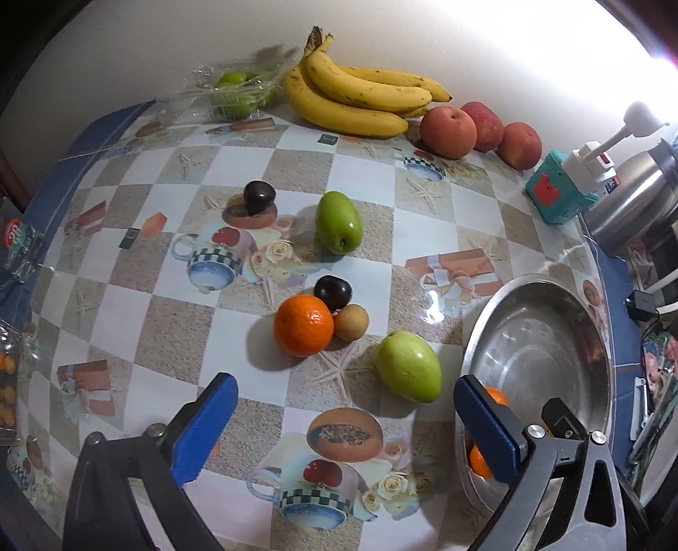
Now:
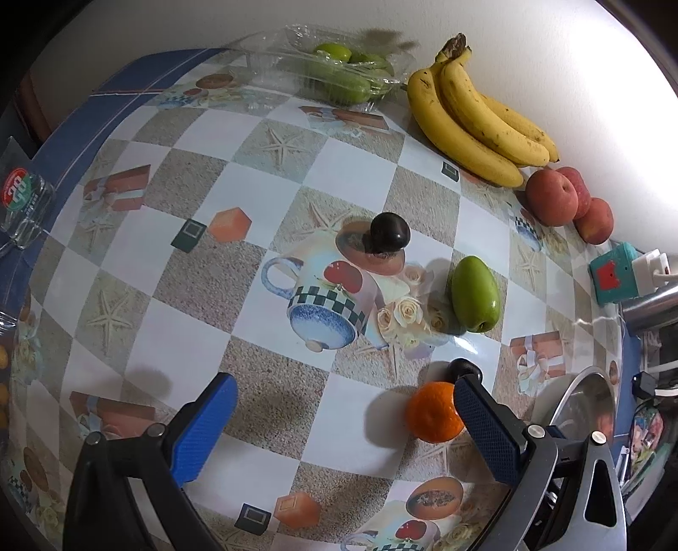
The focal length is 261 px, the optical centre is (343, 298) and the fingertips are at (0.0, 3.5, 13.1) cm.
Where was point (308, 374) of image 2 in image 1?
[200, 311]
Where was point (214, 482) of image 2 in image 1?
[130, 407]
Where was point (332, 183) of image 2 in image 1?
[222, 177]
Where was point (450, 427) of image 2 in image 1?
[300, 329]
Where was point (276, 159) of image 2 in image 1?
[184, 172]
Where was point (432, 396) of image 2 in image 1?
[284, 305]
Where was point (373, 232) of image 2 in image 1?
[243, 199]
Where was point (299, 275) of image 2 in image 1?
[195, 243]
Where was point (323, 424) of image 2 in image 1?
[212, 351]
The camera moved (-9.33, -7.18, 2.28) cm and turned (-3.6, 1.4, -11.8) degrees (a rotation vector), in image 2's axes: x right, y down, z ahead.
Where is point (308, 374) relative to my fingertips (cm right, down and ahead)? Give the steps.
Same point in image 1: (200, 311)
Lens distortion: too large to triangulate
Depth by eye: about 15.6 cm
Right of the camera: about -2.2 cm
Down from the camera: about 4.7 cm
Offset = (right, down, depth) - fingertips = (-2.2, 4.7, 15.6) - (0.0, 3.5, 13.1) = (-2.2, 1.2, 2.5) cm
If I closed now, would that point be between the fingertips? no
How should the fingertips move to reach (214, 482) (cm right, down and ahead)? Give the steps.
Same point in image 1: (130, 407)
Lens distortion: too large to triangulate
Depth by eye: about 12.2 cm
Right of the camera: about -8.4 cm
Down from the camera: about 11.9 cm
Offset = (right, down, depth) - fingertips = (-8.4, 11.9, 12.2) - (0.0, 3.5, 13.1) = (-8.4, 8.4, -0.9) cm
If I closed now, would that point be between the fingertips? no
